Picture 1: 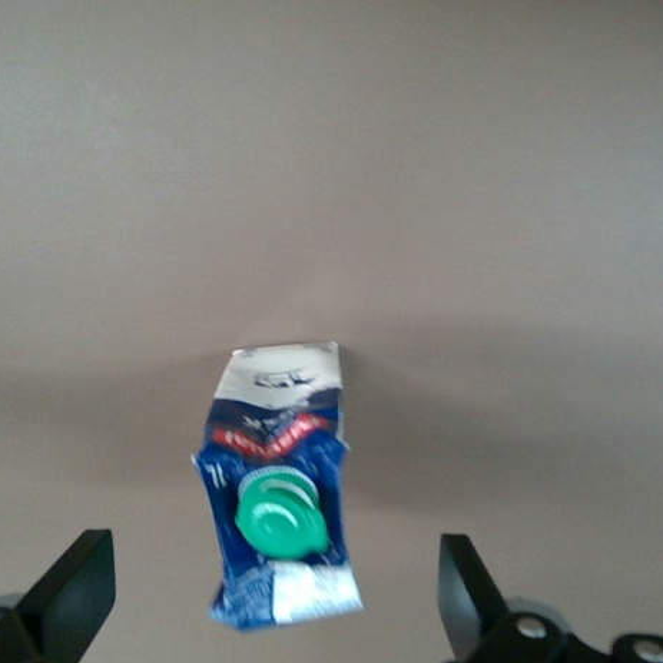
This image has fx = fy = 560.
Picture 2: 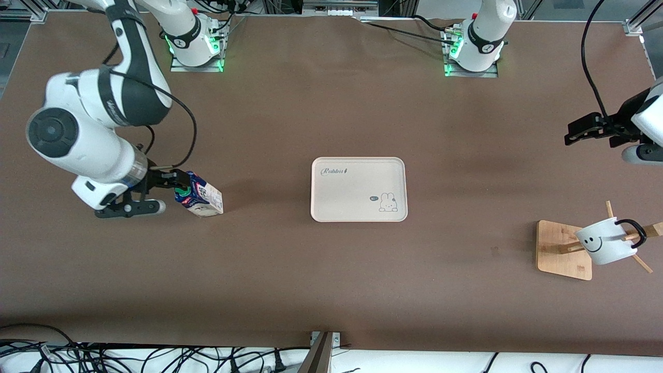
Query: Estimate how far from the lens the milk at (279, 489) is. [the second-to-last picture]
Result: ~217mm
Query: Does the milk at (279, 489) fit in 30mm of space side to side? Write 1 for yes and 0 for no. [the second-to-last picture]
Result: 0
